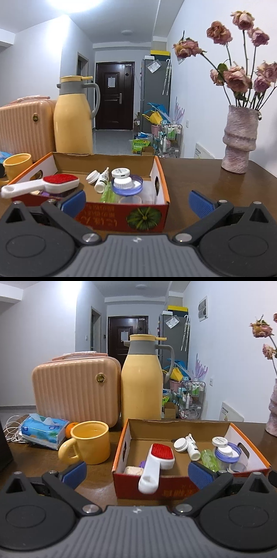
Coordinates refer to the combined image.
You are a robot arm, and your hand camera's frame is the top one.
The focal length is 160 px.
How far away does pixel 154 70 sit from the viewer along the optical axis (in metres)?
2.861

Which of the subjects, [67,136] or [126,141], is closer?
[67,136]

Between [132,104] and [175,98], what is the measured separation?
2.352m

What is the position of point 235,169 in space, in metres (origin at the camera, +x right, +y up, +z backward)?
(0.356, -0.106, -0.494)

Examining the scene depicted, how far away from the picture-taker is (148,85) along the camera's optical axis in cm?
293.8

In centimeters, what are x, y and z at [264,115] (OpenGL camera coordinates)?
(58.1, 12.2, -55.9)

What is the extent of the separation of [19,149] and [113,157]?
39.2 cm

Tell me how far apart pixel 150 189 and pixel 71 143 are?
31.6cm

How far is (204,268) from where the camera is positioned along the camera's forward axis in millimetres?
34

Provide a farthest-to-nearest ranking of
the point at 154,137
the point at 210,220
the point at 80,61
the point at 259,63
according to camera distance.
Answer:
the point at 80,61 > the point at 154,137 > the point at 259,63 > the point at 210,220

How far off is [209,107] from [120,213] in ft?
4.149

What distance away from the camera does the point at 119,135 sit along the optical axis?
431.9cm

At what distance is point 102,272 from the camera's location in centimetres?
3.4

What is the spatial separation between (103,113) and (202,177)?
179.61 inches

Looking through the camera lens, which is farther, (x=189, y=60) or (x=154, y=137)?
(x=154, y=137)

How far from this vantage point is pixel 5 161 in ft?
1.133

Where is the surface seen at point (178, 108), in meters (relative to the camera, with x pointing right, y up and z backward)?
(0.592, 0.452, -2.290)

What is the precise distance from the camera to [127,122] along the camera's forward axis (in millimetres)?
4819

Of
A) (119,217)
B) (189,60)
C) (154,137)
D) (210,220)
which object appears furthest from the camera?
(154,137)

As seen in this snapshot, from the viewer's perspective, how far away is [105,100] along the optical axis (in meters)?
4.692

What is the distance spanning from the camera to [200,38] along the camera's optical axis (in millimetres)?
1294

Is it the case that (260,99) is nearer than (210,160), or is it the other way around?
(260,99)

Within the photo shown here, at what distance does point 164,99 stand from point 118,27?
210.1cm
